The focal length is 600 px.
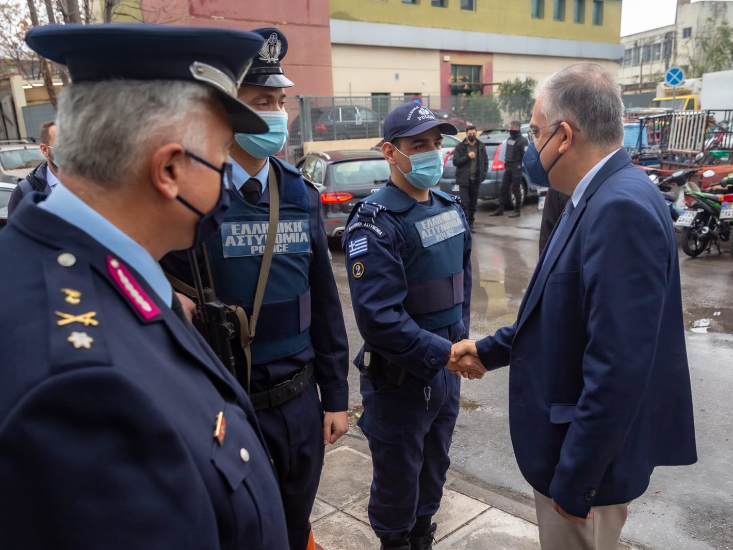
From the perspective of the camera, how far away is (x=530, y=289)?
209cm

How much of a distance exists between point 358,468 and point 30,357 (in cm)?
313

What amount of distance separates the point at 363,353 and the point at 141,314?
1753 millimetres

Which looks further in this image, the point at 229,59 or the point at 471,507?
the point at 471,507

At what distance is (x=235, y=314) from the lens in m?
2.09

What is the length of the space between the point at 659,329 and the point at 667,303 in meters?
0.12

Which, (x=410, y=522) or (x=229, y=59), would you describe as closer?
(x=229, y=59)

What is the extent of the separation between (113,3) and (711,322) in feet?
29.3

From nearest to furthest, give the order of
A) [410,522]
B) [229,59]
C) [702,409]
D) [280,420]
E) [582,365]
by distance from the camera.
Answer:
1. [229,59]
2. [582,365]
3. [280,420]
4. [410,522]
5. [702,409]

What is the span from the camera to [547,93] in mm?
2061

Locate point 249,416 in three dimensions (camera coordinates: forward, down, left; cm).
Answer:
(129, 30, 25)

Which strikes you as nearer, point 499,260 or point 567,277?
point 567,277

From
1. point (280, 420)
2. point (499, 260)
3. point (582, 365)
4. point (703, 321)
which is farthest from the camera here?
point (499, 260)

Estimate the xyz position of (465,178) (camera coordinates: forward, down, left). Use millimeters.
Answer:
(11193, -1800, -1843)

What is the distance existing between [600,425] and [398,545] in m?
1.40

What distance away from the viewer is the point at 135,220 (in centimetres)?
107

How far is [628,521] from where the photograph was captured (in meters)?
3.15

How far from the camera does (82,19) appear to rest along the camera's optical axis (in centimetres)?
936

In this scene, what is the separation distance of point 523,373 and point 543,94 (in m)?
0.97

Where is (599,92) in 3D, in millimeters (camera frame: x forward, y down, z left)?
(1954, -593, -757)

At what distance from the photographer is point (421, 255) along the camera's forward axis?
2674 mm

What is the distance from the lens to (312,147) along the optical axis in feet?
64.8

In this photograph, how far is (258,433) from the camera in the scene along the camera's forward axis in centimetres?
131
